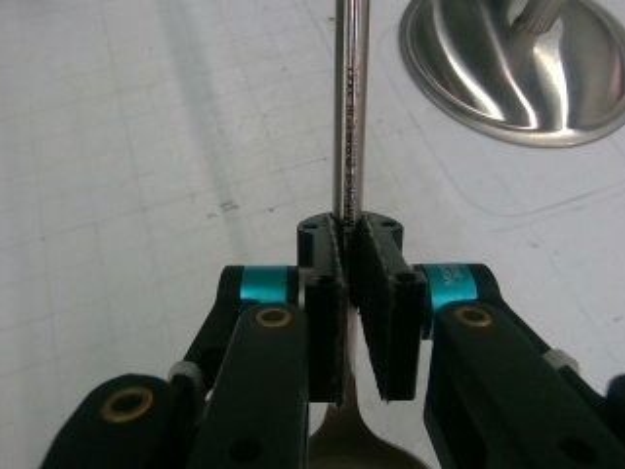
### Looking at this photo, what's the depth of the thin metal shaft located at x=346, y=98, in centimeters? Return JSON.
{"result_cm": 9.1}

### Need to know the nearer one: the spot at x=184, y=399 or the spot at x=545, y=38. Return JSON.
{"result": "spot at x=184, y=399"}

### Which object has the greater depth, the spot at x=241, y=213 or the spot at x=487, y=34? Return JSON.
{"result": "spot at x=487, y=34"}

### Let me know the depth of the spot at x=252, y=147. Answer in centimeters. Return JSON.
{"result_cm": 22.5}

### Report the point-to-point distance between the spot at x=184, y=399 and the thin metal shaft located at x=346, y=98. Answer in centimeters. Return JSON.
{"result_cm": 6.6}

### the depth at the spot at x=409, y=219, in centimeters? Return JSON.
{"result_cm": 21.1}

### Could you estimate how far the spot at x=286, y=45 is from the camera, in centimeters? Return JSON.
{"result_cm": 25.8}

